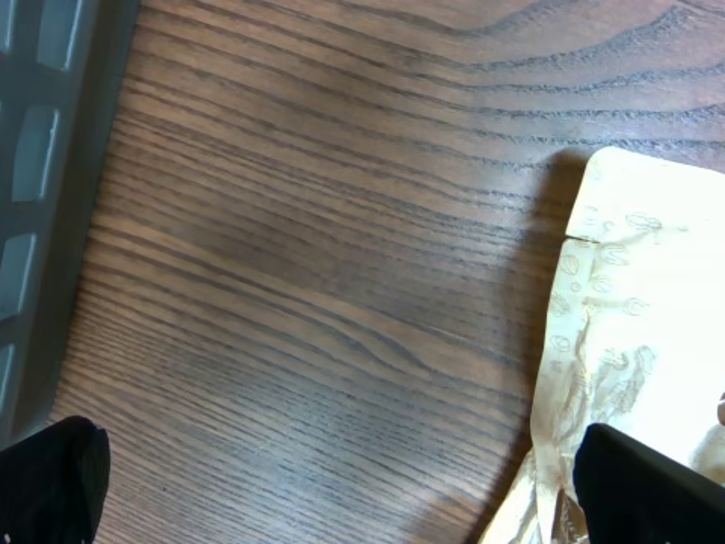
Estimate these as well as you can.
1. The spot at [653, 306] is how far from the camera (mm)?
129 mm from the camera.
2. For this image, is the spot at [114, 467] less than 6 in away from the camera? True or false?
False.
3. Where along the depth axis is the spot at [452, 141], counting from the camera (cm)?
The spot at [452, 141] sits about 16.4 cm away.
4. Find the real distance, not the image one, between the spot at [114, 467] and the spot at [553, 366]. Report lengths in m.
Somewhere around 0.179 m.
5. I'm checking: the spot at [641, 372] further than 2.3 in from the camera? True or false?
True.
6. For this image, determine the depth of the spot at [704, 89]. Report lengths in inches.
It's roughly 6.1 in from the lens.
